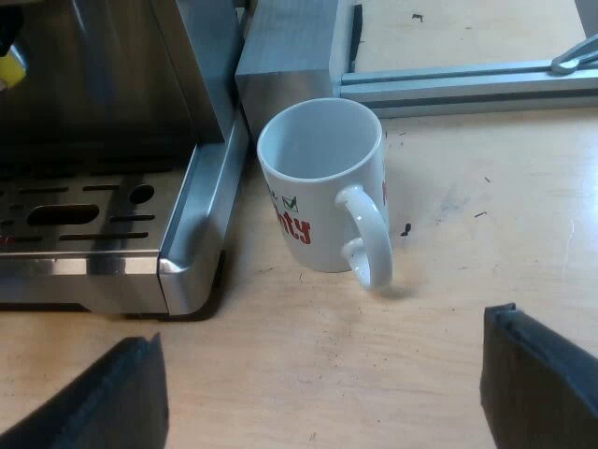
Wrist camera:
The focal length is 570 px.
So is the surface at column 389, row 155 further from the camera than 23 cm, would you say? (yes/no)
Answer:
yes
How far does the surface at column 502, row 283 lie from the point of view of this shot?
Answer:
about 38.1 cm
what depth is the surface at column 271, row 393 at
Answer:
about 35.9 cm
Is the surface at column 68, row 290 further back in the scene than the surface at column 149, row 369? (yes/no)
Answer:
yes
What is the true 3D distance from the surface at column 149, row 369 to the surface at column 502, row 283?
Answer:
about 32.2 cm
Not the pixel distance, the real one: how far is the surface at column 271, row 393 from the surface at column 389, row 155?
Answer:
about 22.5 cm
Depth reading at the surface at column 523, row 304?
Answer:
about 36.9 cm
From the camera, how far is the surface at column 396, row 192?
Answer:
about 45.2 cm
